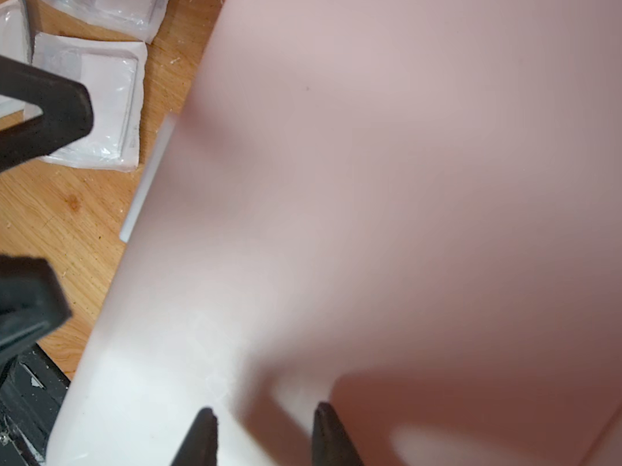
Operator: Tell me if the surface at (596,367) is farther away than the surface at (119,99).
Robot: nope
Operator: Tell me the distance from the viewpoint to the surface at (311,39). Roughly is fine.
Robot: roughly 103 mm
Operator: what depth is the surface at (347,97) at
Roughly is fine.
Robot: roughly 101 mm
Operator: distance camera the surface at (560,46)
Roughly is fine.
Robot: roughly 90 mm
